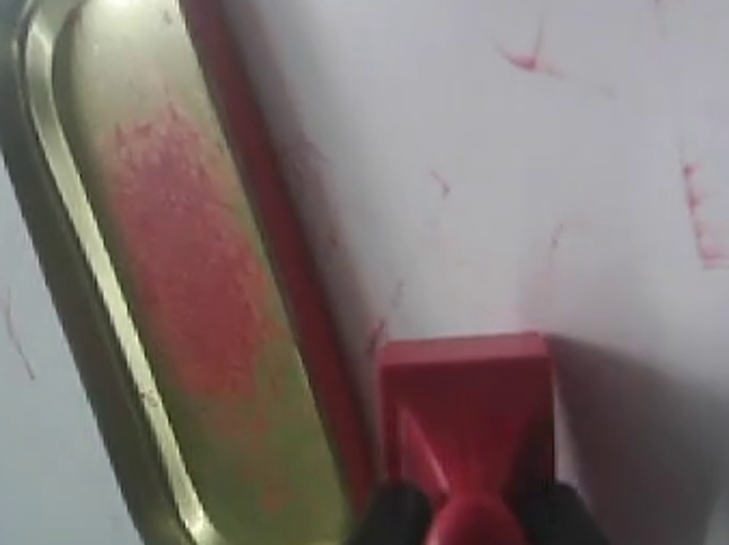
The gold lid seen at (x=169, y=250) has a depth from the camera of 0.215 m.
Between the spot at (x=169, y=533) and the red stamp seen at (x=466, y=416), the one lying at greater depth is the spot at (x=169, y=533).
Checking the spot at (x=83, y=169) against the spot at (x=464, y=248), the one with less depth is the spot at (x=464, y=248).
Seen from the camera, the spot at (x=682, y=33) lies at a depth of 0.115 m.
The camera's distance to the spot at (x=477, y=302) comes out to 0.147 m.
Along the camera's viewing axis, the spot at (x=451, y=70) is 0.143 m out.
